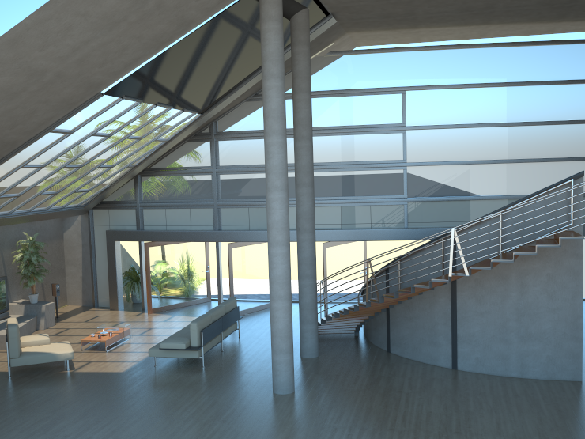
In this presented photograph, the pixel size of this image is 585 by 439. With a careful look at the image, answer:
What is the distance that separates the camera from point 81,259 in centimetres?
2057

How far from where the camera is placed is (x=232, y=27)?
1252cm

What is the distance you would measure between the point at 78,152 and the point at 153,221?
5.03m

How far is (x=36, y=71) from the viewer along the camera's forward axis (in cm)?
1009

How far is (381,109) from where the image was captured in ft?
57.4

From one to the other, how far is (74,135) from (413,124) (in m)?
8.23

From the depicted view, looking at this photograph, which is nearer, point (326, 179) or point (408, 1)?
point (408, 1)

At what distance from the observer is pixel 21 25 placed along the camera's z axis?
8.66 m

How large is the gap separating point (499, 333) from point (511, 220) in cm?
204

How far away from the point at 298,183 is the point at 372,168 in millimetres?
4163

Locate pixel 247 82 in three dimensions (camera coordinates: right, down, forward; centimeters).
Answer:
(-105, -317, 1632)

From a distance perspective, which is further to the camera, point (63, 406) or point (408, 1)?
point (408, 1)

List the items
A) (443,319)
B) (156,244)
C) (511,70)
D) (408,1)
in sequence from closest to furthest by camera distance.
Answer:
(443,319) < (408,1) < (511,70) < (156,244)

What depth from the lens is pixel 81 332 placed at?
56.3 ft

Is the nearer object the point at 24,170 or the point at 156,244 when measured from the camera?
the point at 24,170

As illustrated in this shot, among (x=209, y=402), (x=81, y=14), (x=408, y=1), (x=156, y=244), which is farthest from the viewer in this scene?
(x=156, y=244)

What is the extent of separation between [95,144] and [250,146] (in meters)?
4.71

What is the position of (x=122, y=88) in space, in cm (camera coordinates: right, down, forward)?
(-301, -232, 1251)

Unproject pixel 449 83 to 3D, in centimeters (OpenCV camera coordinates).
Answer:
(385, -334, 1730)

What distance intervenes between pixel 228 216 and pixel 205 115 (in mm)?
2934

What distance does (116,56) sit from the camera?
1112 centimetres

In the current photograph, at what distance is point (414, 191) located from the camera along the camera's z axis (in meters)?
17.6

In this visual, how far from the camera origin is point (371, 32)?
17.4 meters
